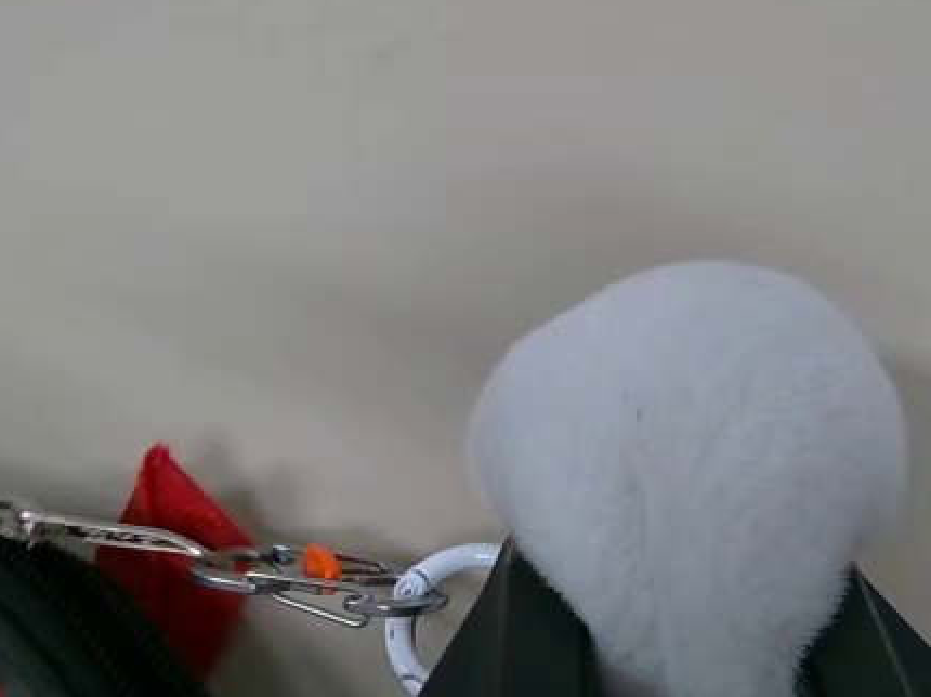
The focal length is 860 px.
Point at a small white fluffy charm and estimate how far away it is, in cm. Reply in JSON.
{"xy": [687, 446], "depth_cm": 6.7}
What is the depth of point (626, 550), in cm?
6.6
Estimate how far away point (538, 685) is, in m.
0.06
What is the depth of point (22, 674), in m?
0.10
